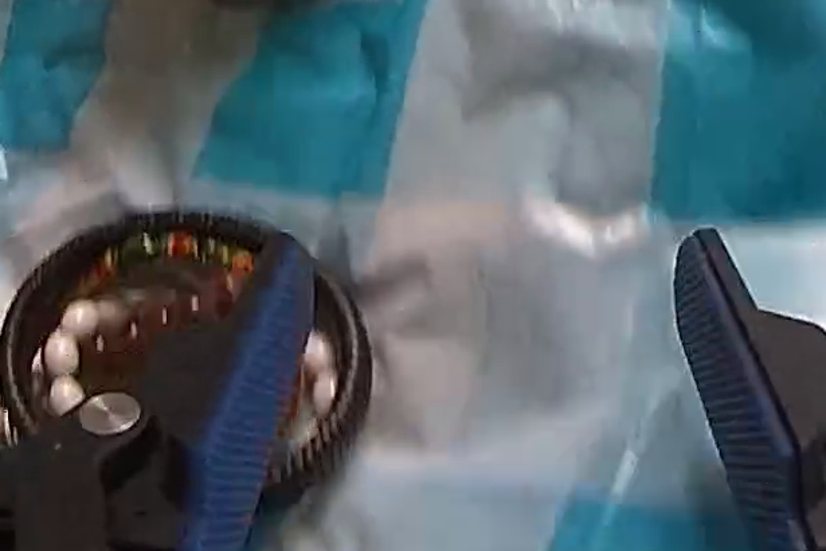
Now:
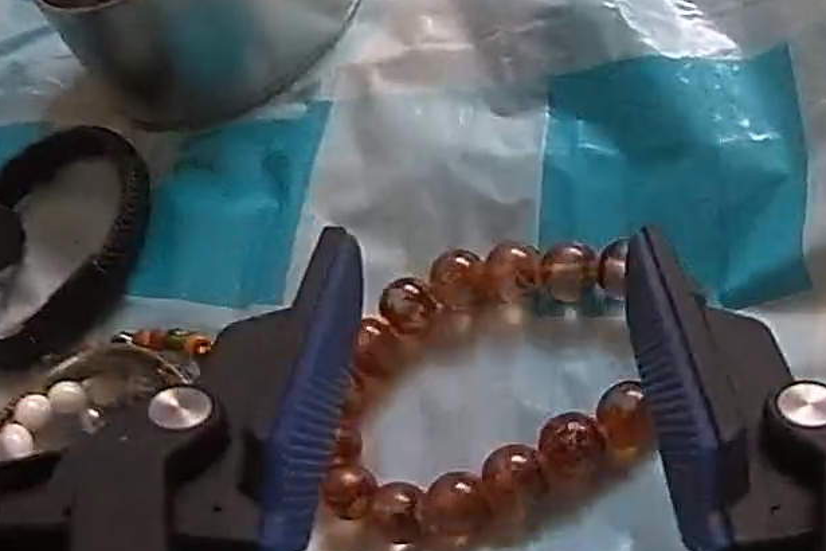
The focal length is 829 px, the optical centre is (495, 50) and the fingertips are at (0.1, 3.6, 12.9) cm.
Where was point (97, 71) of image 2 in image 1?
out of view
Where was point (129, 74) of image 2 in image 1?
out of view
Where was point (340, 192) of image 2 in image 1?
[444, 79]
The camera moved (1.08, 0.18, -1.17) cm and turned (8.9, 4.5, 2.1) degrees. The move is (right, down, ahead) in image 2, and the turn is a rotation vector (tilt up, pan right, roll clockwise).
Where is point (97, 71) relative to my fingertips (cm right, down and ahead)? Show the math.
In image 1: out of view, so can't triangulate
Depth ≈ 22.3 cm
Right of the camera ≈ -11.7 cm
Down from the camera ≈ 0.6 cm
Offset = (right, down, depth) - fingertips = (-11.7, 0.6, 22.3) - (0.1, 3.6, 12.9) = (-11.8, -3.0, 9.4) cm
Between the fingers? no
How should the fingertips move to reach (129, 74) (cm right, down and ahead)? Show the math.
In image 1: out of view, so can't triangulate
Depth ≈ 21.8 cm
Right of the camera ≈ -10.3 cm
Down from the camera ≈ 0.7 cm
Offset = (right, down, depth) - fingertips = (-10.3, 0.7, 21.8) - (0.1, 3.6, 12.9) = (-10.4, -2.9, 8.9) cm
Between the fingers? no
